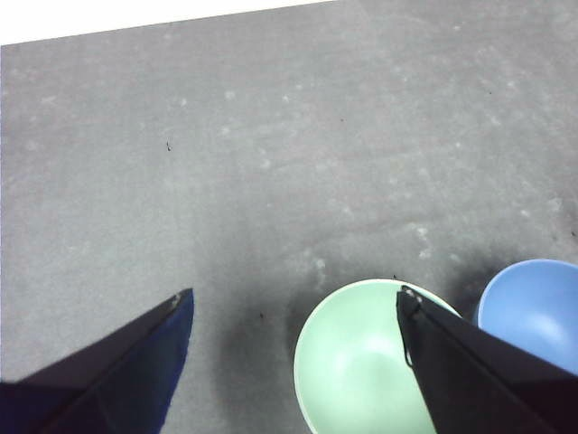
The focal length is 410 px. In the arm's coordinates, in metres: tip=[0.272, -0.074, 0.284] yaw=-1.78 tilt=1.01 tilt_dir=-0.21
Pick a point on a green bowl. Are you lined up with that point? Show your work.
Green bowl: at (357, 361)
Where the gripper would land, going straight down: below the image
Gap right in the image ≈ 0.057 m
Gap up in the image ≈ 0.067 m
Image right, in the arm's axes = (cos(yaw), sin(yaw)) = (cos(-1.78), sin(-1.78)) = (-0.208, -0.978)
Image up, in the arm's axes = (-sin(yaw), cos(yaw)) = (0.978, -0.208)
Move = gap right * image right + gap up * image up = 0.057 * (-0.208, -0.978) + 0.067 * (0.978, -0.208) = (0.054, -0.070) m
Goal = tip + move = (0.272, -0.074) + (0.054, -0.070) = (0.326, -0.144) m
Distance to move = sqrt(0.054^2 + (-0.070)^2) = 0.088 m
Lined up (within 0.02 m)? 0.088 >= 0.02, so no
